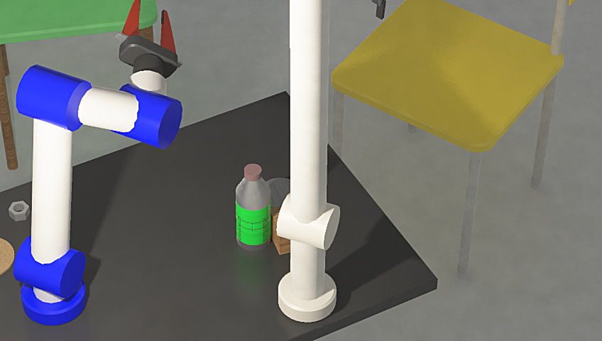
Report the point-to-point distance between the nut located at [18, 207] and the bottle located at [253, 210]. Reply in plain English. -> The distance is about 0.45 m.
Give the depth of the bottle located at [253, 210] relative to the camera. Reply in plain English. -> I'd estimate 2.87 m.
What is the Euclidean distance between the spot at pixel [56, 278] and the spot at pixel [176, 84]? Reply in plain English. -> Approximately 1.97 m.
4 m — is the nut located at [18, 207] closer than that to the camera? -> Yes.
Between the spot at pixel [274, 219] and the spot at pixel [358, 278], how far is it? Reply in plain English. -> roughly 0.18 m
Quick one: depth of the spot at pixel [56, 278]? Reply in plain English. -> The depth is 2.73 m.
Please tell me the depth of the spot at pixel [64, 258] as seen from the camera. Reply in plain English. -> Its depth is about 2.74 m.
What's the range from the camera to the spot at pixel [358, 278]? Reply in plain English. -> 2.89 m or so.
